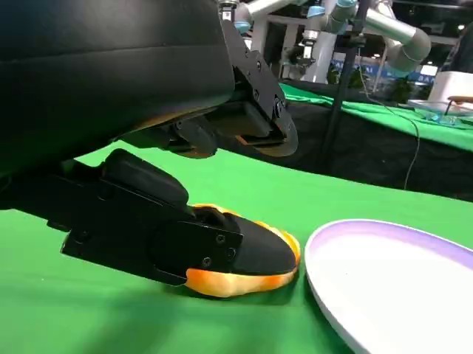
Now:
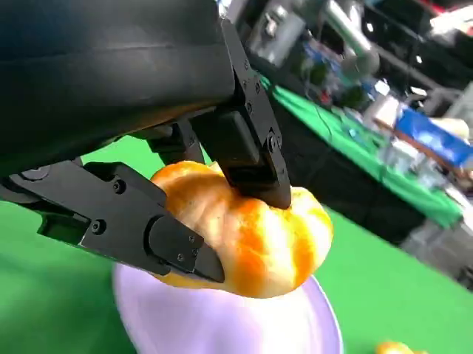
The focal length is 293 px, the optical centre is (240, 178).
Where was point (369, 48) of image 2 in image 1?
[413, 31]
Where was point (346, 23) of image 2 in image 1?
[378, 18]
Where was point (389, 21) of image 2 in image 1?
[415, 5]
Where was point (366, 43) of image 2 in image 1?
[408, 29]
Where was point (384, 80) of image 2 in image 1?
[429, 63]
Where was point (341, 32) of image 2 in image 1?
[378, 29]
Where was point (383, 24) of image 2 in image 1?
[408, 12]
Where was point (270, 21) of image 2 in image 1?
[305, 47]
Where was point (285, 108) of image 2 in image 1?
[358, 116]
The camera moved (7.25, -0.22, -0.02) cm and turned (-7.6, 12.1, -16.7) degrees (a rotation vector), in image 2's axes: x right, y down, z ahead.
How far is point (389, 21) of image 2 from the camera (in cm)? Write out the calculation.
Same point in image 1: (415, 5)
Lens distortion: small
Without the rotation = (415, 5) rotated by (7.6, -12.1, 16.7) degrees = (394, 21)
Parallax in x = 394 − 389 = 5 px, too small to triangulate
Estimated depth ≈ 447.2 cm
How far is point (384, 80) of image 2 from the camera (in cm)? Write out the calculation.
Same point in image 1: (429, 63)
Lens distortion: small
Without the rotation = (429, 63) rotated by (7.6, -12.1, 16.7) degrees = (385, 81)
Parallax in x = 385 − 384 = 1 px, too small to triangulate
Estimated depth ≈ 475.8 cm
